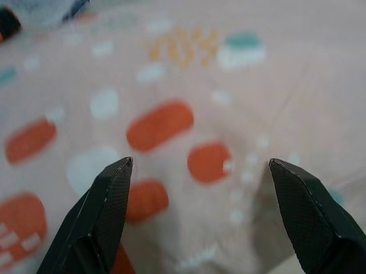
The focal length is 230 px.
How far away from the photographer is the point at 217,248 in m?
0.098

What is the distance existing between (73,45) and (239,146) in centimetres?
15.7

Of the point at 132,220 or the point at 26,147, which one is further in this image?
the point at 26,147

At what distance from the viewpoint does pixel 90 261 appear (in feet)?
0.225

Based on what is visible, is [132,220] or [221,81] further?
[221,81]

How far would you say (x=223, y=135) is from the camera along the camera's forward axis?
12.0 centimetres

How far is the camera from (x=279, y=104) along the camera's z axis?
5.14 inches

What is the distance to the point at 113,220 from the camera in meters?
0.079

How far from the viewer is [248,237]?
0.333ft

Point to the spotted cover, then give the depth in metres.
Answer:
(171, 123), 0.125 metres

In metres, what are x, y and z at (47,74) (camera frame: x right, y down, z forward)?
(-0.097, -0.042, 0.163)

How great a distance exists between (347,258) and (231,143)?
0.065 meters

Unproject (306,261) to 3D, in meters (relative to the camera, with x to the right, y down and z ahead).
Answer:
(0.040, 0.042, 0.076)

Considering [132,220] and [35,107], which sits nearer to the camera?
[132,220]

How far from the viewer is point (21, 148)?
0.413 feet

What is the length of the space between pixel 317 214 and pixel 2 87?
20.2 centimetres

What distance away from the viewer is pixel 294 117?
0.414ft
